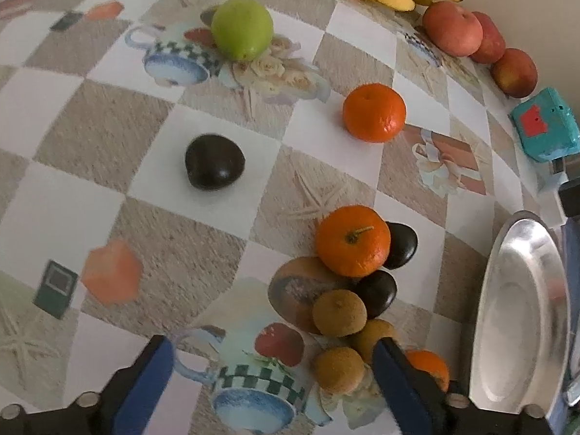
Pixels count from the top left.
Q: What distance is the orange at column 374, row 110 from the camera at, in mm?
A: Roughly 150 mm.
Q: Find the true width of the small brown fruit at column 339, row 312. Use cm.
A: Roughly 2.5 cm.
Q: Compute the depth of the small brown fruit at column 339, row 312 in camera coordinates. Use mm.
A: Roughly 136 mm.
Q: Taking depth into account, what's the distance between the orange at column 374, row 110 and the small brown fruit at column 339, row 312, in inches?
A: Roughly 4.5 in.
